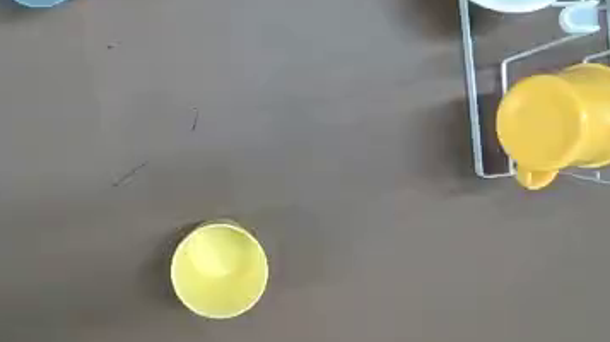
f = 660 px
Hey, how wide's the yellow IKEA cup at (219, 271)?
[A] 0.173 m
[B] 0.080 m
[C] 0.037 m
[B]

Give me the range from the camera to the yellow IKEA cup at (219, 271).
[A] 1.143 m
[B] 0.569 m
[B]

